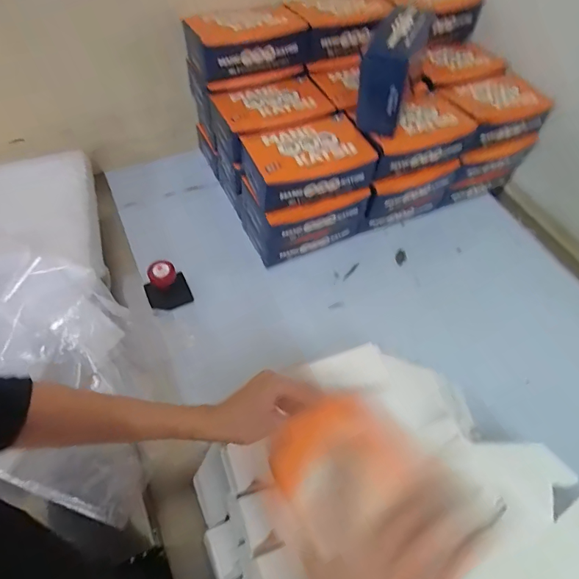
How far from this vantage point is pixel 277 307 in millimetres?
679

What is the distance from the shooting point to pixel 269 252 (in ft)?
2.158

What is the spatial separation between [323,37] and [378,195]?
0.279m

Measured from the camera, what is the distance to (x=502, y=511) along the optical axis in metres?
0.465

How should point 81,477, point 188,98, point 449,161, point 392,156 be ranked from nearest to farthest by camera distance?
point 81,477
point 392,156
point 449,161
point 188,98

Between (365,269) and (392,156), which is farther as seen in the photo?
(365,269)

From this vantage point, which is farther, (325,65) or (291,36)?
(325,65)

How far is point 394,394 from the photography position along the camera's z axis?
0.530 meters

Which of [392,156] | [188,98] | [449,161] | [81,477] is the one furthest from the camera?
[188,98]

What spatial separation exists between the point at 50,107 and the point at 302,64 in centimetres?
42.2

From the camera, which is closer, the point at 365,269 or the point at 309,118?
the point at 309,118

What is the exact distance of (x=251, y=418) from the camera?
1.355ft

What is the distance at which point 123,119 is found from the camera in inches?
29.64

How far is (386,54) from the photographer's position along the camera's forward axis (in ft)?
1.763

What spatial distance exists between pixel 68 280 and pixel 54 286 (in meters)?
0.020

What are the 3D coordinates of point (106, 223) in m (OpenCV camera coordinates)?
(-0.338, -0.123, 0.770)

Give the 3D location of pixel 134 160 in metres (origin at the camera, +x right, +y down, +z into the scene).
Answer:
(-0.314, -0.261, 0.844)

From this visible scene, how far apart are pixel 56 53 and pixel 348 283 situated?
1.896 feet

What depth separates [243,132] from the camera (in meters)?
0.615

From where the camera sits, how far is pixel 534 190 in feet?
3.230

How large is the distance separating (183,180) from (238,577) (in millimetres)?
639

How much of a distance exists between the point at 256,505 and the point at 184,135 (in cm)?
68.0

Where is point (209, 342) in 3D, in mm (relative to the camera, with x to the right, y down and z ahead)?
(-124, 81, 643)
